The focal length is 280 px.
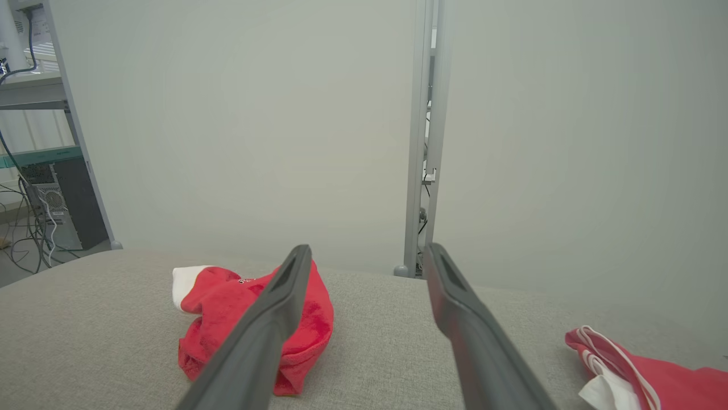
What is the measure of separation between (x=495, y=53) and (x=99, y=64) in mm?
973

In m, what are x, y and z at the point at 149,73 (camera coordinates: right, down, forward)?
(-0.542, -0.391, 0.691)

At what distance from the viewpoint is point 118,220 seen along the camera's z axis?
880 mm

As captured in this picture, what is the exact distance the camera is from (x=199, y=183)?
77.6 centimetres

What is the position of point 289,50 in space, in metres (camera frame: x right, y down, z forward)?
(-0.164, -0.393, 0.619)

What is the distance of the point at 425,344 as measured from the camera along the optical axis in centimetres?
29.7

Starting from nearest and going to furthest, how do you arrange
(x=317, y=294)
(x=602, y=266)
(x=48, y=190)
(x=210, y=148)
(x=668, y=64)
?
(x=317, y=294)
(x=668, y=64)
(x=602, y=266)
(x=210, y=148)
(x=48, y=190)

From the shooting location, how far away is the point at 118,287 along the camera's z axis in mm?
405

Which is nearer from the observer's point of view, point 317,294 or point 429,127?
point 317,294

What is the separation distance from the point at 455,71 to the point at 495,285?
515mm

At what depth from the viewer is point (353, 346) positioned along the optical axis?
0.962 feet

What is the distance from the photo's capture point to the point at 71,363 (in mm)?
268

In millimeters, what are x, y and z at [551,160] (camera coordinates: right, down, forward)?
(402, -144, 593)

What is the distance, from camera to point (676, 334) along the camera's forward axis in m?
0.330

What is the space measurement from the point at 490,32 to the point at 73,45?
1038 mm

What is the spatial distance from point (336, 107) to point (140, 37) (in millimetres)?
520

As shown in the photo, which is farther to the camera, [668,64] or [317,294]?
[668,64]

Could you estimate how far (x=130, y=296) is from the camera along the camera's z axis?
382 millimetres

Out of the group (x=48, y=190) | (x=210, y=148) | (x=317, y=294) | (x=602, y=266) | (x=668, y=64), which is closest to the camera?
(x=317, y=294)

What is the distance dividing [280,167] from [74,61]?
0.639 metres

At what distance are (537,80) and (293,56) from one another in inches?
20.33

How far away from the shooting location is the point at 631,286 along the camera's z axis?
0.640 m

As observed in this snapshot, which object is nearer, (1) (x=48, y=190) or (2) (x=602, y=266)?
(2) (x=602, y=266)
